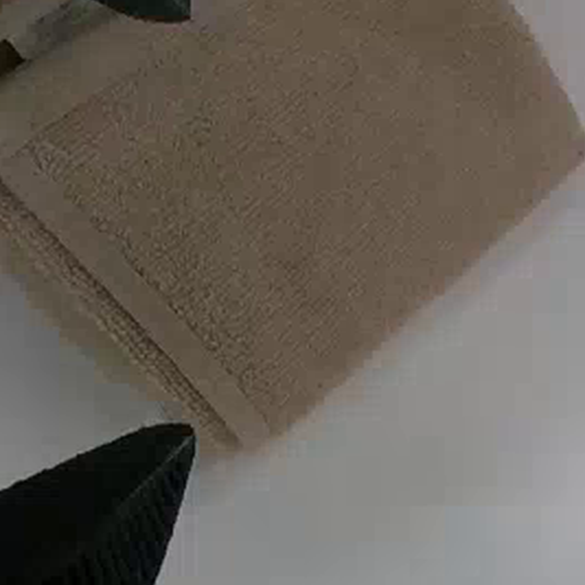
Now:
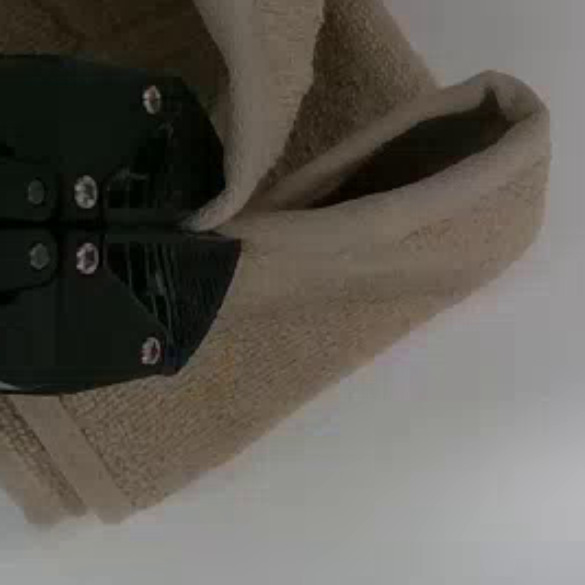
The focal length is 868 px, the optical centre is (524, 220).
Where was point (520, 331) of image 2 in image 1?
out of view
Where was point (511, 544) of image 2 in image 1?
out of view
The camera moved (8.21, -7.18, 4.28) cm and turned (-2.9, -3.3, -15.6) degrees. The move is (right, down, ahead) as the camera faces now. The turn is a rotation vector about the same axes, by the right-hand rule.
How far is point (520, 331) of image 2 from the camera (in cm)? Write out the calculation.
Match in image 1: out of view, so can't triangulate
Estimated depth ~ 34.6 cm
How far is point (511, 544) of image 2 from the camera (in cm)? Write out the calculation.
Match in image 1: out of view, so can't triangulate
Estimated depth ~ 36.3 cm
